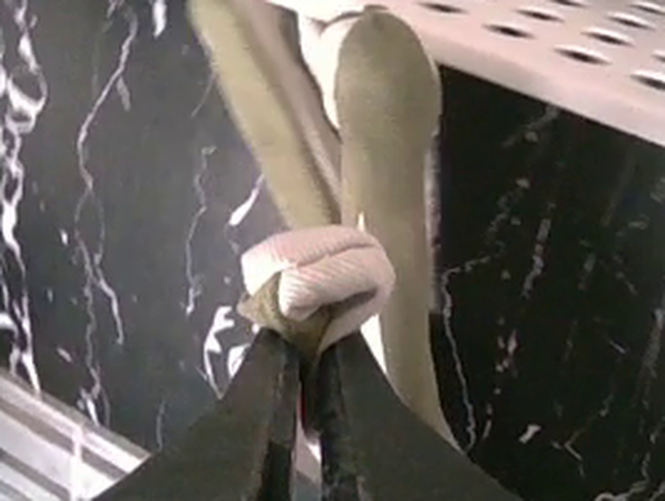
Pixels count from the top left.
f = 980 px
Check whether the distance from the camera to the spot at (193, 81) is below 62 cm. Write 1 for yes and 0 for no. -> 1
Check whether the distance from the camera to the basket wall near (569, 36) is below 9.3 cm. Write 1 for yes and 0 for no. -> 0
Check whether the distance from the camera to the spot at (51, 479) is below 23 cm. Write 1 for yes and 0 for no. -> 0
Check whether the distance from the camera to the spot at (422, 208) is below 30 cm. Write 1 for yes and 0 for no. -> 1
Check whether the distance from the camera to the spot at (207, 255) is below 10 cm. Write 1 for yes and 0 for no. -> 0
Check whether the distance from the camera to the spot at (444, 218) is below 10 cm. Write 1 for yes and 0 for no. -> 0
